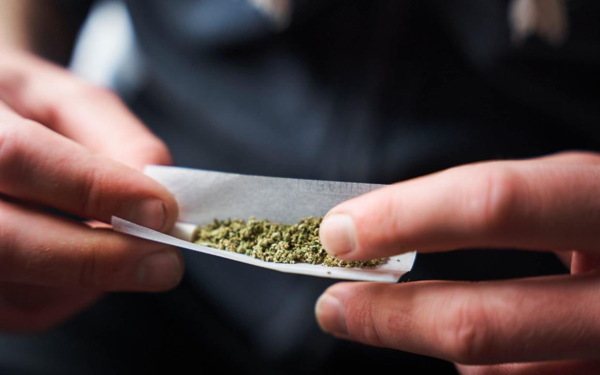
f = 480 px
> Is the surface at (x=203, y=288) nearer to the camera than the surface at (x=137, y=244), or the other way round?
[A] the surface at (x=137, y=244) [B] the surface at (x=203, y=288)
A
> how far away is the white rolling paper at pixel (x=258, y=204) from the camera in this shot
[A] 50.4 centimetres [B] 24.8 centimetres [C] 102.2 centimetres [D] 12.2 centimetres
D
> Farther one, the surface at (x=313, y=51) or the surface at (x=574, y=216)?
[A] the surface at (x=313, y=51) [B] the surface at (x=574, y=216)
A
